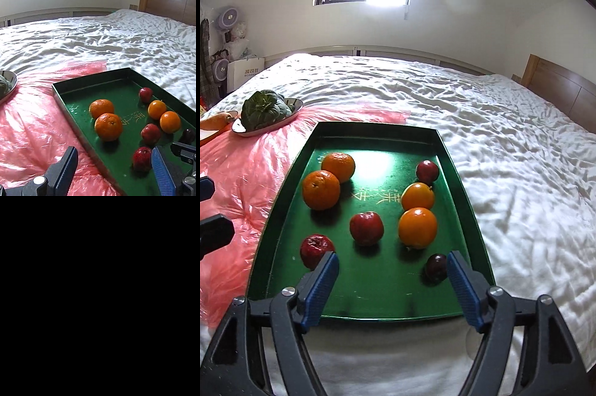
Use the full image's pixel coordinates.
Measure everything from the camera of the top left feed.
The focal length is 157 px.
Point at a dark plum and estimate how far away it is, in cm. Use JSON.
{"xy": [188, 135], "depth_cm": 25.8}
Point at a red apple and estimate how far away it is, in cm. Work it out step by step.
Pixel: (151, 134)
Edges: (142, 143), (158, 126)
Size in the image = √((158 - 142)² + (143 - 126)²) = 23 px
Real size ≈ 3.7 cm
Distance = focal length × real size / size in the image = 157 × 3.7 / 23 = 25.3 cm
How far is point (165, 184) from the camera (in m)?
0.078
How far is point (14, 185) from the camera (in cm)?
15.8
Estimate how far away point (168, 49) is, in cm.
70.8
